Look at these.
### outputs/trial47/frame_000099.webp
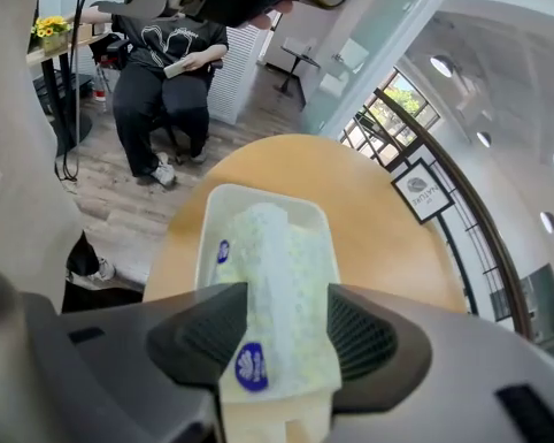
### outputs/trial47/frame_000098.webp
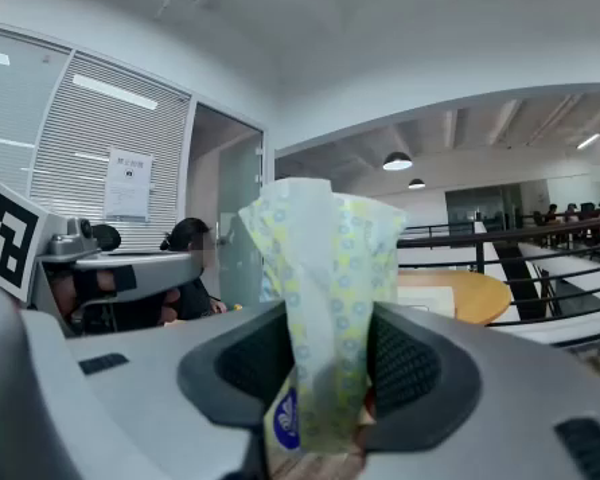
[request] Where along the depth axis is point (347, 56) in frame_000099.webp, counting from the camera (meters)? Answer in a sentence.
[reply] The depth of point (347, 56) in frame_000099.webp is 1.22 m.
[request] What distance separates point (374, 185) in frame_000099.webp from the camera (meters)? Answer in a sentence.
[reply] The distance from the camera to point (374, 185) in frame_000099.webp is 0.50 m.
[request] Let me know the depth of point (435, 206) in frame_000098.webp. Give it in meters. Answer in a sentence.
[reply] Seen from the camera, point (435, 206) in frame_000098.webp lies at a depth of 5.45 m.
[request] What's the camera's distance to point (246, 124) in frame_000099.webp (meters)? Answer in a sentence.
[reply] From the lens, point (246, 124) in frame_000099.webp is about 1.63 m away.
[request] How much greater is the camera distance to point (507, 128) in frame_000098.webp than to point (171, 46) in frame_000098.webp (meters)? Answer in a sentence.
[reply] The depth gap between point (171, 46) in frame_000098.webp and the farther point (507, 128) in frame_000098.webp is 1.83 m.
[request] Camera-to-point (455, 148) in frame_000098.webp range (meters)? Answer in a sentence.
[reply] The range from the camera to point (455, 148) in frame_000098.webp is 4.73 m.
